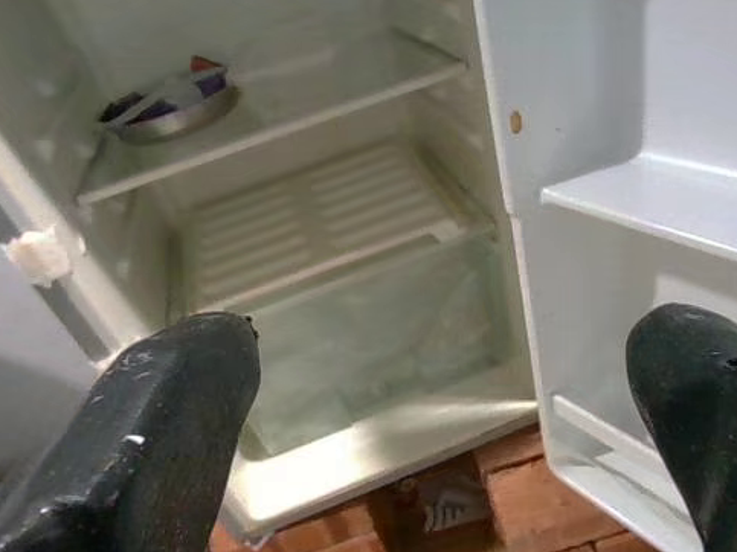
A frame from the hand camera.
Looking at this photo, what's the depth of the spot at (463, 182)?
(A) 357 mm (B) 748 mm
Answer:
B
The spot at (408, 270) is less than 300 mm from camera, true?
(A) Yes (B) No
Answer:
B
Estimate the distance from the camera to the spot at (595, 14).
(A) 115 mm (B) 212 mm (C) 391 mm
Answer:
C
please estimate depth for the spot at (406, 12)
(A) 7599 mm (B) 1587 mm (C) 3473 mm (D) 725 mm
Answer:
D
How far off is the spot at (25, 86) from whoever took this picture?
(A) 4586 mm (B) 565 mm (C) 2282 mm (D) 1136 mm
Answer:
B
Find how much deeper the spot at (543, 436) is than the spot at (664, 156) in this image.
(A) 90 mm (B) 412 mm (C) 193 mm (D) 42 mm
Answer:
C
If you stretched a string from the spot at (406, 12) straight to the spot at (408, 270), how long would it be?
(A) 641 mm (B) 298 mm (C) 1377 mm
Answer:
B
